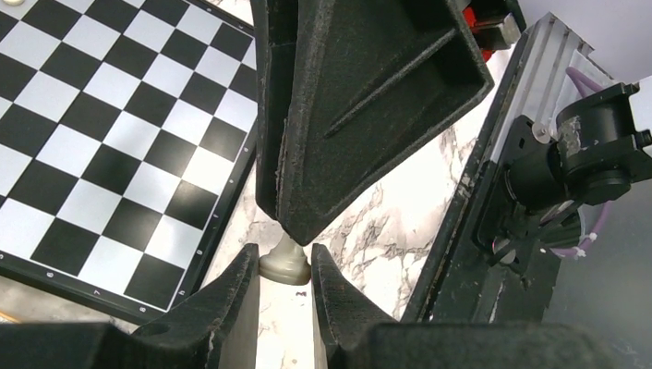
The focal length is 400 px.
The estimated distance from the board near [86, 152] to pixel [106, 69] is 7 cm.
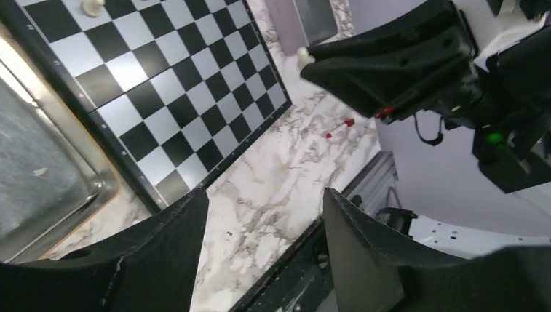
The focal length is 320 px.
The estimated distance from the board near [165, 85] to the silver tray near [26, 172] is 15 cm.
